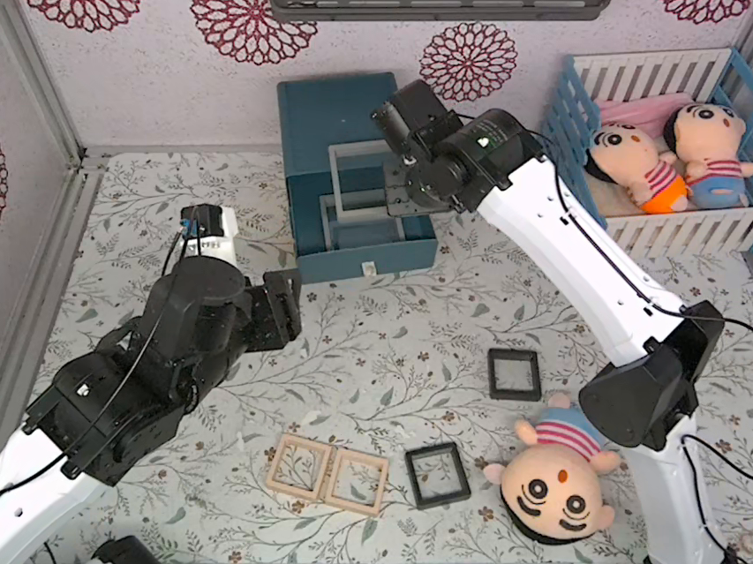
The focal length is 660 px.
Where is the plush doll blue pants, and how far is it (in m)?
(706, 137), 1.039 m
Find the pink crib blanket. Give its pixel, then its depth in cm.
(656, 111), 114.0 cm
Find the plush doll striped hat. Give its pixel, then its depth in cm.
(548, 485), 76.4 cm
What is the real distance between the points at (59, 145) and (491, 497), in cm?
96.7
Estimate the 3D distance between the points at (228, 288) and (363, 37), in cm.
71.4
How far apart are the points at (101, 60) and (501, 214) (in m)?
0.833
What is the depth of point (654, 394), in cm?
50.7
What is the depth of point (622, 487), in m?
0.850
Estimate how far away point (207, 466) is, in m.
0.872
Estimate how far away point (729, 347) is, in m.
0.980
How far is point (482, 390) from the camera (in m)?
0.933
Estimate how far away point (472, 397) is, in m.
0.932
